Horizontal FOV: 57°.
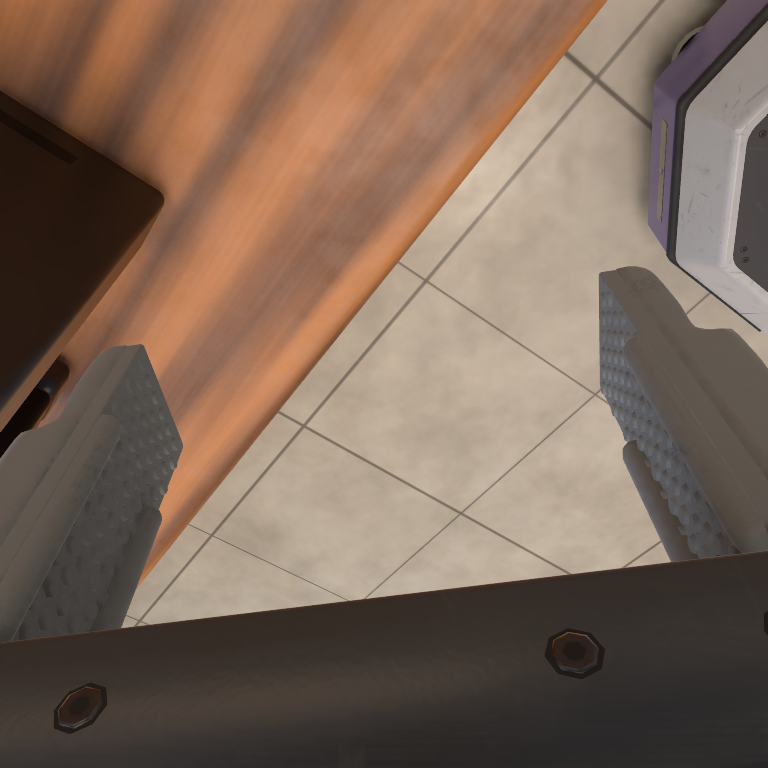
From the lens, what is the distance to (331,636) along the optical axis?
0.064m

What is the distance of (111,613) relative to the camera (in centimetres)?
11.7

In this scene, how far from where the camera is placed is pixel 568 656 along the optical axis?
58 millimetres

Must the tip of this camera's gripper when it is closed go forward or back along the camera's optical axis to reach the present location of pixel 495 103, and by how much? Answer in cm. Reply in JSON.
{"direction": "forward", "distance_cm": 17.9}

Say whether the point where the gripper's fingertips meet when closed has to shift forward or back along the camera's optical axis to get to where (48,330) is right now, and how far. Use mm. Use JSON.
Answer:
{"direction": "forward", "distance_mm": 97}

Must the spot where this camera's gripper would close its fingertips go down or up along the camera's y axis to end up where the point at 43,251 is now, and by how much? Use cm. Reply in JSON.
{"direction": "up", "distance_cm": 4.8}

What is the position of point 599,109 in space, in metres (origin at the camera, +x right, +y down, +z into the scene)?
(0.316, -0.402, 1.037)

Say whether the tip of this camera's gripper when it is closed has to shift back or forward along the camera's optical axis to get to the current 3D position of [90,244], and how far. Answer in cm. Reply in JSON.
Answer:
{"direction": "forward", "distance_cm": 14.3}

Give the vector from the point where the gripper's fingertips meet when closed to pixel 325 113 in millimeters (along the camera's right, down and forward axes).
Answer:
(-26, -125, 185)

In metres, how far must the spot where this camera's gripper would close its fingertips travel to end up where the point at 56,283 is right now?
0.171

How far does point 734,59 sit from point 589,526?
99.4cm

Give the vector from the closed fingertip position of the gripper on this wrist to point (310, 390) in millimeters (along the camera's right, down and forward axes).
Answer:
(-139, 17, 1202)

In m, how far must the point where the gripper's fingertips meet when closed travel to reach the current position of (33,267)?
0.177

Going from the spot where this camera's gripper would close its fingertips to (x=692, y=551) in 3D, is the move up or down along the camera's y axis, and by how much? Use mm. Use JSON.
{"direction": "down", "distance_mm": 29}

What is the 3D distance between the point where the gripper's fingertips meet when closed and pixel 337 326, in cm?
25.8

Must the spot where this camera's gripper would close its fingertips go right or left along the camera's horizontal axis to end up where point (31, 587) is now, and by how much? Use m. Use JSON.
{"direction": "left", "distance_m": 0.046}

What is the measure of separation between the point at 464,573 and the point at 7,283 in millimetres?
1505

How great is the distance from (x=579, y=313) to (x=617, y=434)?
0.293 meters

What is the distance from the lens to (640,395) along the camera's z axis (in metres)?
0.124

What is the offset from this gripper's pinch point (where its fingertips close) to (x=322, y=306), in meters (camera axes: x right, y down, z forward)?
(-0.033, -0.040, 0.247)
